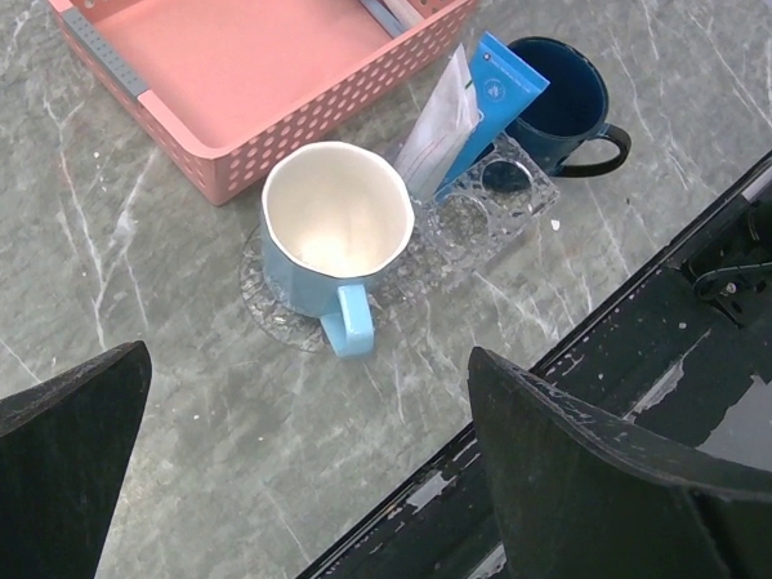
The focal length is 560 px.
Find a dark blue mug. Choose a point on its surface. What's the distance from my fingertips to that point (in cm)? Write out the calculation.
Where the fingertips would meet: at (306, 357), depth ≈ 14.9 cm
Dark blue mug: at (561, 121), depth ≈ 44.5 cm
Ahead = object depth - fingertip depth = 44.5 - 14.9 = 29.6 cm
Right of the fingertips ≈ 19.2 cm
Down from the fingertips ≈ -15.4 cm
Distance = √(ahead² + right² + down²) = √(29.6² + 19.2² + (-15.4)²) = 38.5 cm
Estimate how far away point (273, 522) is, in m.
0.350
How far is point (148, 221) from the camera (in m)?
0.404
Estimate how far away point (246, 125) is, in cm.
44.2
